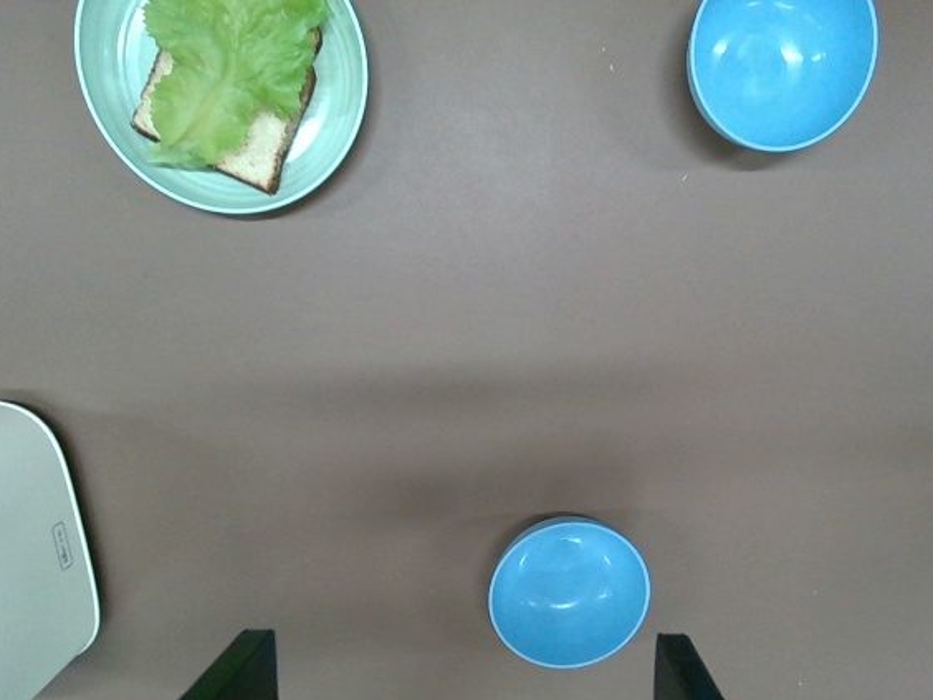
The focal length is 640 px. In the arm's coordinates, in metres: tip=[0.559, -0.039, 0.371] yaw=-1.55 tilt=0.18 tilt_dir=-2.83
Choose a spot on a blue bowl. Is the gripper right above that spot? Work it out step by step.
Blue bowl: at (573, 586)
Going straight down, the gripper lands at: (472, 361)
Error right in the picture ≈ 0.081 m
Error up in the picture ≈ -0.202 m
Picture right, in the arm's axes = (cos(yaw), sin(yaw)) = (cos(-1.55), sin(-1.55)) = (0.021, -1.000)
Picture up, in the arm's axes = (-sin(yaw), cos(yaw)) = (1.000, 0.021)
Move = error right × picture right + error up × picture up = 0.081 × (0.021, -1.000) + (-0.202) × (1.000, 0.021) = (-0.200, -0.085) m
New position = tip + move = (0.559, -0.039) + (-0.200, -0.085) = (0.359, -0.124) m
Distance to move = √((-0.200)² + (-0.085)²) = 0.217 m
Lined up (within 0.02 m)? 0.217 ≥ 0.02, so no
